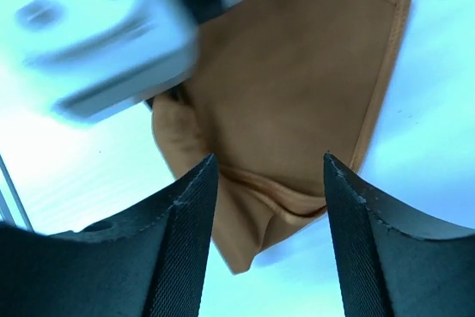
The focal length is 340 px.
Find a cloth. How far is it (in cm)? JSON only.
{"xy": [285, 88], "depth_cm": 24.4}
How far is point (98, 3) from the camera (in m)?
0.08
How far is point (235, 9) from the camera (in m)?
0.25
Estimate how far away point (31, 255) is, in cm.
3.9
